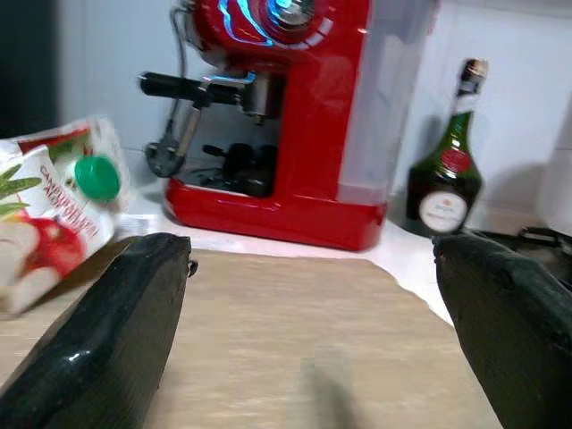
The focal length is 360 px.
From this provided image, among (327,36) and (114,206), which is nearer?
(114,206)

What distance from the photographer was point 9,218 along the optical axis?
0.17m

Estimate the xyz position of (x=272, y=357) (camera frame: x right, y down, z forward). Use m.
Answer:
(-0.007, 0.075, 0.185)

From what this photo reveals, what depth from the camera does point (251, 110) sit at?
1.426 feet

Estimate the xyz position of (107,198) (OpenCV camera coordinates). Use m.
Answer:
(-0.112, -0.008, 0.227)

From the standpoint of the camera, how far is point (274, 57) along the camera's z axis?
353 mm

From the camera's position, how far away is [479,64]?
18.04 inches

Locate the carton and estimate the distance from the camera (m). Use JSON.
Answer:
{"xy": [50, 215], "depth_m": 0.191}

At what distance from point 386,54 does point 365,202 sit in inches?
5.77

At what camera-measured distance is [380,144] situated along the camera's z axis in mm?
368

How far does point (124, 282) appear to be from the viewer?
66 millimetres

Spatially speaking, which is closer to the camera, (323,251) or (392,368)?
(392,368)

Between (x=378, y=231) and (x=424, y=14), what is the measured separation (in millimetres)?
226

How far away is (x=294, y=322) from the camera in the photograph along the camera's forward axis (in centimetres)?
22.2

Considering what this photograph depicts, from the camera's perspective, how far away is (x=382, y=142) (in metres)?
0.37

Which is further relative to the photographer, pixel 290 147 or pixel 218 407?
pixel 290 147

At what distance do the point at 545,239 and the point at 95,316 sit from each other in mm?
563

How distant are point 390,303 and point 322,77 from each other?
219mm
